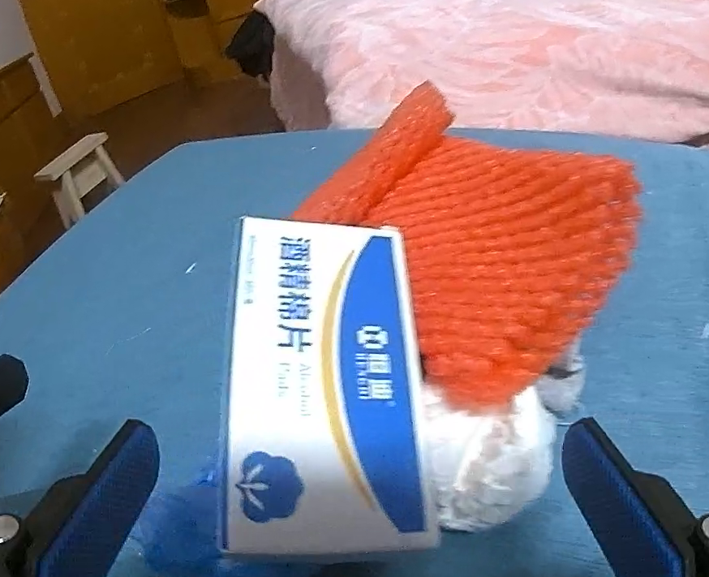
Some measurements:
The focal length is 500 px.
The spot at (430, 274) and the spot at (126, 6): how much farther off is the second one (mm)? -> ~2566 millimetres.
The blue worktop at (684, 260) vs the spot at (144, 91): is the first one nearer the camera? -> Yes.
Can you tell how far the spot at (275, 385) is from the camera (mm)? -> ~127 millimetres.
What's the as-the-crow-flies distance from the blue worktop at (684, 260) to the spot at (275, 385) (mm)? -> ~229 millimetres.
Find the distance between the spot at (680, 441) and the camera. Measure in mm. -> ~157 millimetres.
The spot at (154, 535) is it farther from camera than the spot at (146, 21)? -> No.
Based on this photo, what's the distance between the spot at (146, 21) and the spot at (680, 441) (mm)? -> ~3640 millimetres.
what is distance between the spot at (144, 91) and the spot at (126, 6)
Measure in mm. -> ~650 millimetres.
